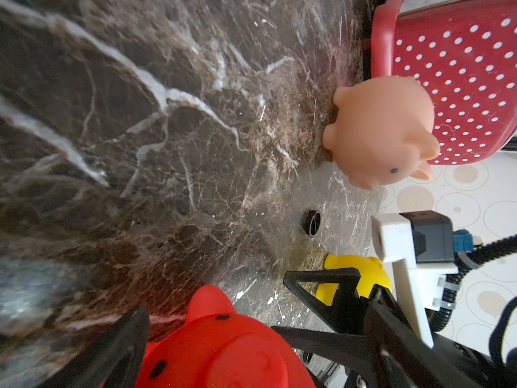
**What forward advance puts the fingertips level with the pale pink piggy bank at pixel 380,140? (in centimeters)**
15.7 centimeters.

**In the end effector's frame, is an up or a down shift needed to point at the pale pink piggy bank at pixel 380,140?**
Up.

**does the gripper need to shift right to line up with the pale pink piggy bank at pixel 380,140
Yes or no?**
Yes.

